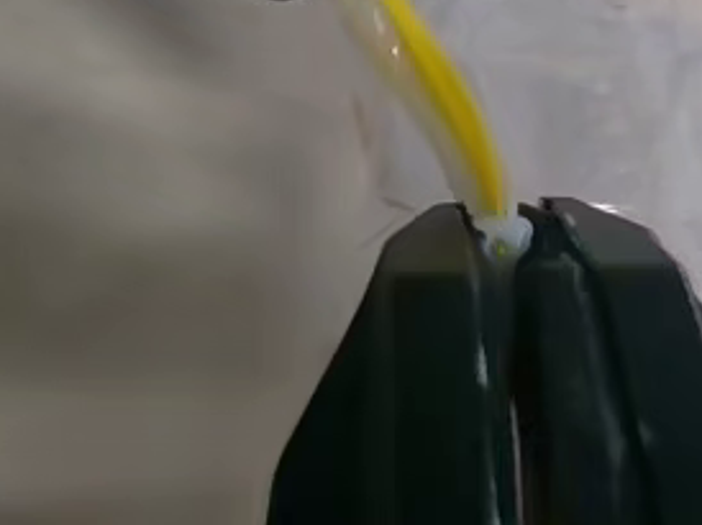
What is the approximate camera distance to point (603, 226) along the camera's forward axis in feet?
0.28

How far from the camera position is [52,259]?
13.8 cm

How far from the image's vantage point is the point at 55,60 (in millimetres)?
145

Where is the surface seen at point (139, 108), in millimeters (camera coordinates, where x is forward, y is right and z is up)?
(152, -32, 23)

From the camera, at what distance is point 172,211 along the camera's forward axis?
5.99 inches

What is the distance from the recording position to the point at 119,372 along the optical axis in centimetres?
14.0

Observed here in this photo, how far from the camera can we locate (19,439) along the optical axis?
0.13 m

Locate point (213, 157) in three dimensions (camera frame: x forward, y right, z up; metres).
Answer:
(0.159, -0.021, 0.017)

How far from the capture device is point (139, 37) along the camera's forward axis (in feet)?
0.51

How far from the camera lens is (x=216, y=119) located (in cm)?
16.1

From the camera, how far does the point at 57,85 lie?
0.473 ft
